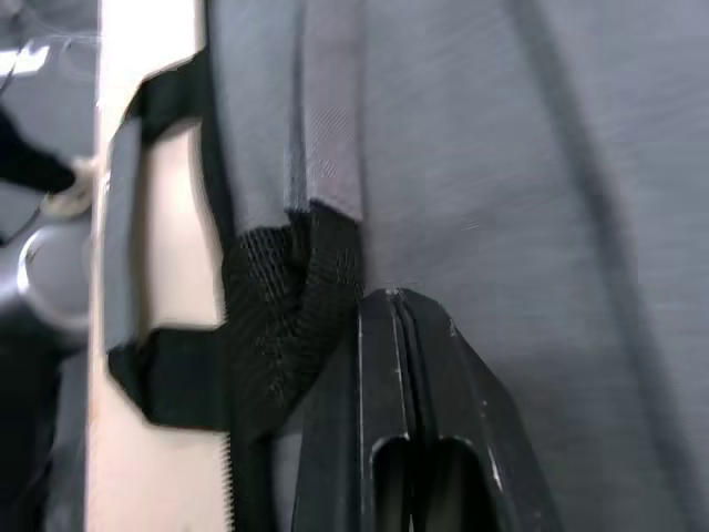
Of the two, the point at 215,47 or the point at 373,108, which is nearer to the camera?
the point at 373,108

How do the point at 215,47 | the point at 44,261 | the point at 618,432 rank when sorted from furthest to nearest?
the point at 44,261
the point at 215,47
the point at 618,432

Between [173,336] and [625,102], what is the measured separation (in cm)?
14.7

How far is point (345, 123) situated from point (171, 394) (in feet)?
0.34

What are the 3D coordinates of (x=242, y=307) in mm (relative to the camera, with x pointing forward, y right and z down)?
(101, -26, 10)

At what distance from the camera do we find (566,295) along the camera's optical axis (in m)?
0.09

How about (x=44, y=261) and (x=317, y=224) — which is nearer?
(x=317, y=224)

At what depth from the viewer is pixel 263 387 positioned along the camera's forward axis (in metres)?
0.09

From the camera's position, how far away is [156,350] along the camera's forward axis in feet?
0.50

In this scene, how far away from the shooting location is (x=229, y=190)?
140 millimetres

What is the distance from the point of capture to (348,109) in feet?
0.39

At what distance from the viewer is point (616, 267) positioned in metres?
0.09

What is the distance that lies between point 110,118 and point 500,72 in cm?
17.7

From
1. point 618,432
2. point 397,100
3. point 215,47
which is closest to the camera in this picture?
point 618,432

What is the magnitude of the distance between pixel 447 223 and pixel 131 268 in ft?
0.40

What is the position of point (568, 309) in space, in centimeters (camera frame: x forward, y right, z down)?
(8.8, 4.4, 0.9)

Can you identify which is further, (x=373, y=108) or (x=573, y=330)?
(x=373, y=108)

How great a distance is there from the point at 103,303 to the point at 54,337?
195 millimetres

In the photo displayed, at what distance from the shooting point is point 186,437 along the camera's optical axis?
142 mm

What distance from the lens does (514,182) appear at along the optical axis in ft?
0.33

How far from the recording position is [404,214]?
10.7cm

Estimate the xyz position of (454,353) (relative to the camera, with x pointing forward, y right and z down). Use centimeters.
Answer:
(6.8, 1.6, 1.4)

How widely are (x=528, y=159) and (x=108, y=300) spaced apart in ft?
0.49
